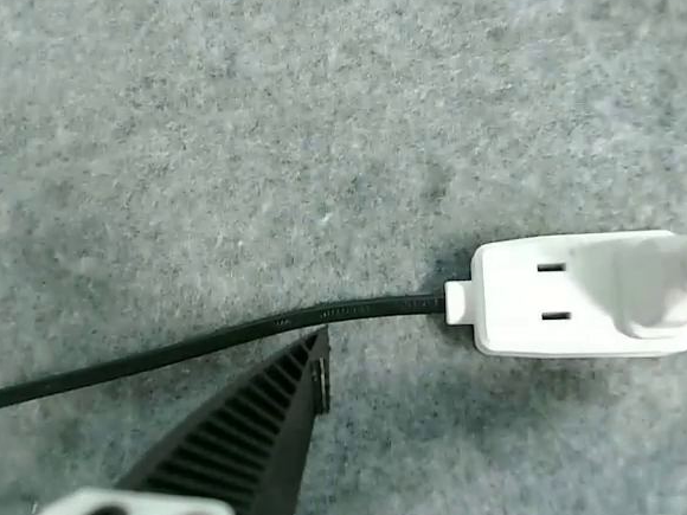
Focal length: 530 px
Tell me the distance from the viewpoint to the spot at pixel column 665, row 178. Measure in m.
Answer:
0.146 m.
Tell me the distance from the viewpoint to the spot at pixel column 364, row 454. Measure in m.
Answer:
0.141 m.
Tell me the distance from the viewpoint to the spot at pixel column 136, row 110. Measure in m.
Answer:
0.183 m.
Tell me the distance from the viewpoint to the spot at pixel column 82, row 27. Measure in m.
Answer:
0.197 m.
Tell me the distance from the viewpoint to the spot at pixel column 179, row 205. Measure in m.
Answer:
0.170 m.
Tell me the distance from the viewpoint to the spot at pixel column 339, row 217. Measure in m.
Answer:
0.159 m.
